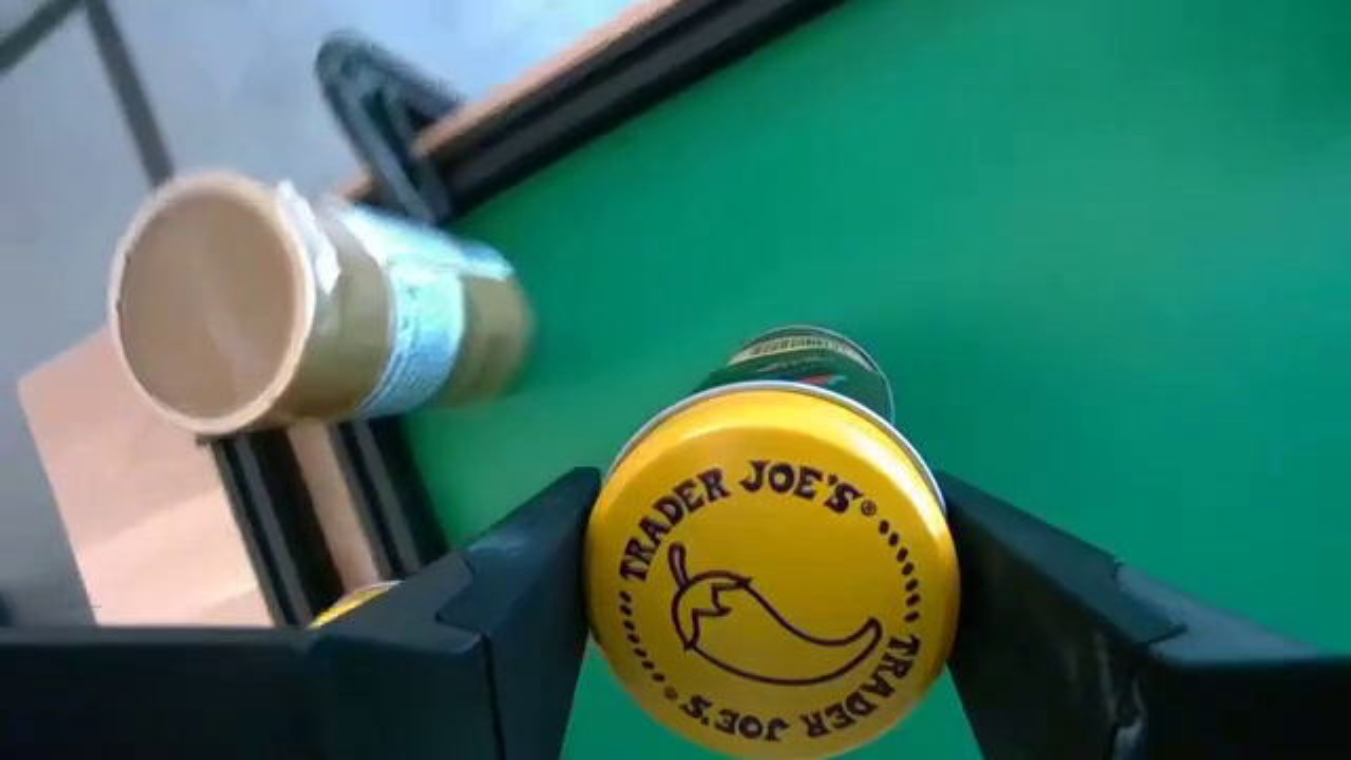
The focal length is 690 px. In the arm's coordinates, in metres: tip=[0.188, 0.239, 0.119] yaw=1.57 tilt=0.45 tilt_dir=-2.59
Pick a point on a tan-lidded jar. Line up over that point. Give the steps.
Tan-lidded jar: pixel (212, 296)
Spot straight below the gripper: (744, 506)
Gap right in the picture ~ -0.124 m
Gap up in the picture ~ 0.041 m
Picture right, in the arm's axes = (cos(yaw), sin(yaw)) = (cos(1.57), sin(1.57)) = (0.001, 1.000)
Picture up, in the arm's axes = (-sin(yaw), cos(yaw)) = (-1.000, 0.001)
Move = gap right * picture right + gap up * picture up = -0.124 * (0.001, 1.000) + 0.041 * (-1.000, 0.001) = (-0.041, -0.124) m
Target = tip + move = (0.188, 0.239) + (-0.041, -0.124) = (0.147, 0.115) m
Distance to move = sqrt((-0.041)**2 + (-0.124)**2) = 0.131 m
Already lined up (within 0.02 m)? 0.131 >= 0.02, so no
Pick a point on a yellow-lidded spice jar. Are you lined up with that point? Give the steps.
Yellow-lidded spice jar: pixel (771, 581)
Spot straight below the gripper: (744, 506)
Gap right in the picture ~ 0.008 m
Gap up in the picture ~ -0.005 m
Picture right, in the arm's axes = (cos(yaw), sin(yaw)) = (cos(1.57), sin(1.57)) = (0.001, 1.000)
Picture up, in the arm's axes = (-sin(yaw), cos(yaw)) = (-1.000, 0.001)
Move = gap right * picture right + gap up * picture up = 0.008 * (0.001, 1.000) + (-0.005) * (-1.000, 0.001) = (0.005, 0.008) m
Target = tip + move = (0.188, 0.239) + (0.005, 0.008) = (0.193, 0.247) m
Distance to move = sqrt(0.005**2 + 0.008**2) = 0.009 m
Lined up (within 0.02 m)? 0.009 < 0.02, so yes
